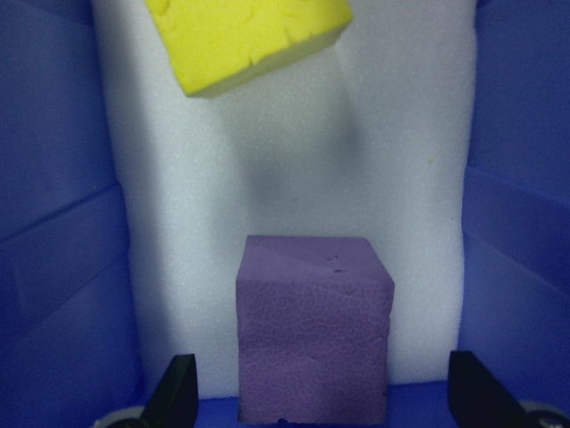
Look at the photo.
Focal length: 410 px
Operator: Do you think the spot at column 41, row 158 or the spot at column 225, row 328 is closer to the camera?
Robot: spot at column 41, row 158
Operator: Do you think the spot at column 93, row 29 or the spot at column 325, row 282 is closer to the camera?
Robot: spot at column 325, row 282
Operator: Do you think the spot at column 34, row 150 or the spot at column 497, row 356 is closer to the camera?
Robot: spot at column 34, row 150
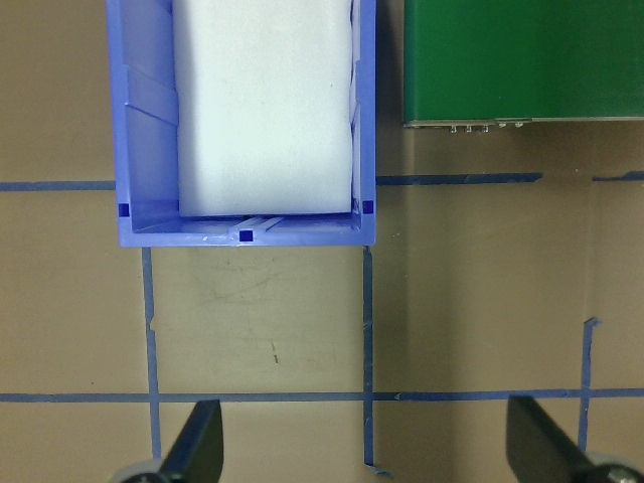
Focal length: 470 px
Operator: Do you think the spot at column 112, row 50 or the spot at column 280, row 365 is closer to the camera?
Robot: spot at column 112, row 50
